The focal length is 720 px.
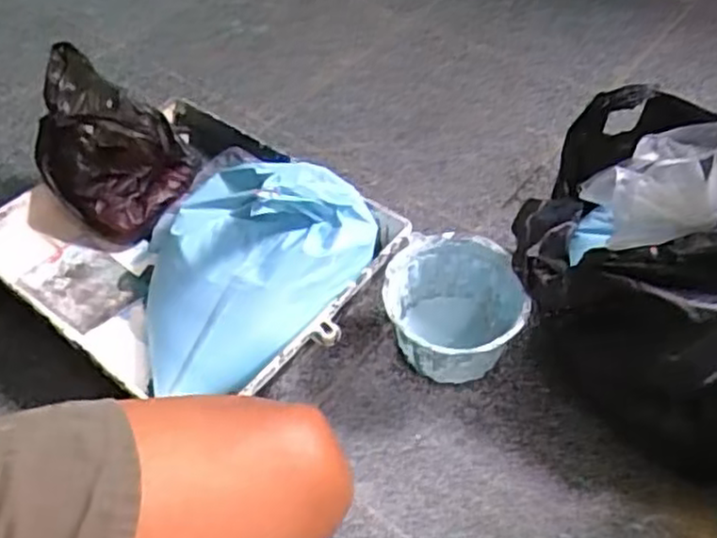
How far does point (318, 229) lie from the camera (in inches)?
26.43

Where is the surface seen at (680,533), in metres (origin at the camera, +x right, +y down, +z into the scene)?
(0.252, 0.207, 0.587)

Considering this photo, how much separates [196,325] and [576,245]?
1.148ft

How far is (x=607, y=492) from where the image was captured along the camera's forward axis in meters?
0.607

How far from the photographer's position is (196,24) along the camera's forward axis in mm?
1048

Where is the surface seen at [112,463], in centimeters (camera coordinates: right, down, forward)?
(-12.9, 10.1, 37.6)

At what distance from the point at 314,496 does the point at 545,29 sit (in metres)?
0.869

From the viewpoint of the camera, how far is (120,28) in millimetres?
1039

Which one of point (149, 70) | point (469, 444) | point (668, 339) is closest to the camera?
point (668, 339)

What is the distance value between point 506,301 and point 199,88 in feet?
1.748

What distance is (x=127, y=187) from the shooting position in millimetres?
758

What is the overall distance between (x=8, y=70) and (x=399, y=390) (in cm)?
76.1

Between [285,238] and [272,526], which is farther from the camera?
[285,238]

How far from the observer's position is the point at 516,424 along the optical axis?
2.110 ft

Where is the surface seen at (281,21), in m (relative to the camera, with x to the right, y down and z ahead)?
(-0.119, -0.379, 1.086)

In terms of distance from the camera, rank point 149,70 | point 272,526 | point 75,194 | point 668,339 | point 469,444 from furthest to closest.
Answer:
point 149,70 → point 75,194 → point 469,444 → point 668,339 → point 272,526

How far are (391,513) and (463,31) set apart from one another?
0.712 meters

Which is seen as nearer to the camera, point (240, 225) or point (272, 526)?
point (272, 526)

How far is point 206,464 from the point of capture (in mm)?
401

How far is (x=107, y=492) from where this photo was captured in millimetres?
367

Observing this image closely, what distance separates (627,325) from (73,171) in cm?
54.5

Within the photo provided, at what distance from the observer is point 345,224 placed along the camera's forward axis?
0.672m

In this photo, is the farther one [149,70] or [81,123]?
[149,70]
